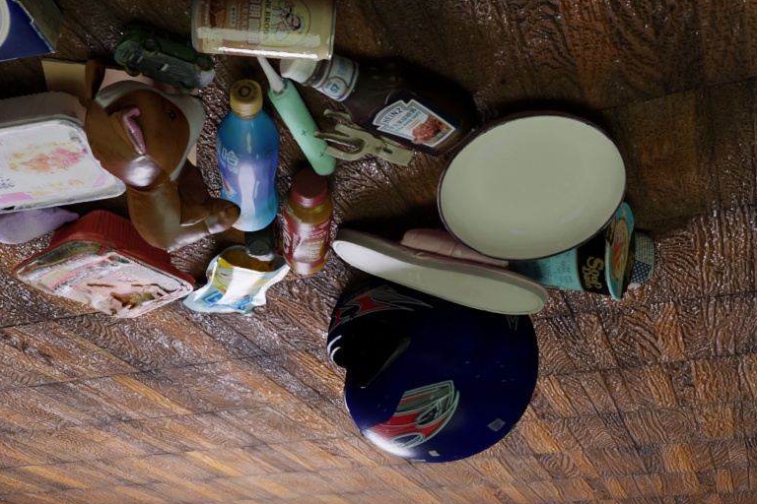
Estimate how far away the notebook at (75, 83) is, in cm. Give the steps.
Endpoints: (44, 59), (198, 136)
True size ≈ 18.0 cm
Size in the image = √((198 − 44)² + (136 − 59)²) = 172 px
Focal length ≈ 900 px
Distance from the camera = focal length × true size ÷ size in the image = 900 × 18.0 ÷ 172 = 94.2 cm
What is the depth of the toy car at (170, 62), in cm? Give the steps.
Endpoints: (118, 41), (212, 81)
True size ≈ 9.2 cm
Size in the image = √((212 − 118)² + (81 − 41)²) = 102 px
Distance from the camera = focal length × true size ÷ size in the image = 900 × 9.2 ÷ 102 = 81.2 cm
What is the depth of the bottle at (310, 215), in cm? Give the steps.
Endpoints: (306, 167), (306, 275)
True size ≈ 12.6 cm
Size in the image = 275 − 167 = 108 px
Distance from the camera = focal length × true size ÷ size in the image = 900 × 12.6 ÷ 108 = 105.0 cm
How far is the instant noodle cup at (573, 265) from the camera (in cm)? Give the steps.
Endpoints: (511, 270), (630, 207)
True size ≈ 15.4 cm
Size in the image = √((630 − 511)² + (270 − 207)²) = 135 px
Distance from the camera = focal length × true size ÷ size in the image = 900 × 15.4 ÷ 135 = 102.7 cm
